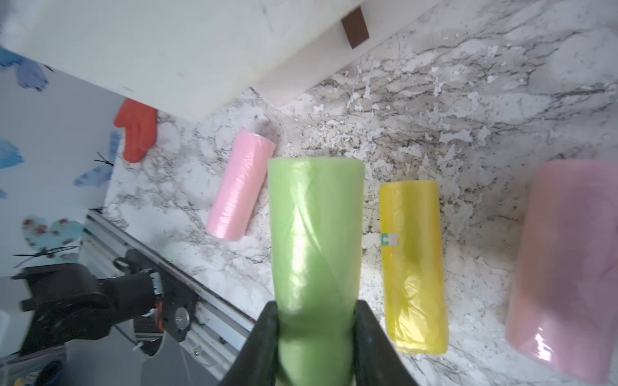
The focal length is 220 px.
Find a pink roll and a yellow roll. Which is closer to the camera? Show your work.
Pink roll: at (252, 149), depth: about 26.4 cm
Yellow roll: at (415, 307), depth: about 17.4 cm
Compare the depths: 17.4 < 26.4
Answer: yellow roll
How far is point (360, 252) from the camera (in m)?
0.081
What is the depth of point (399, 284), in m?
0.180
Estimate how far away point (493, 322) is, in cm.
18.6
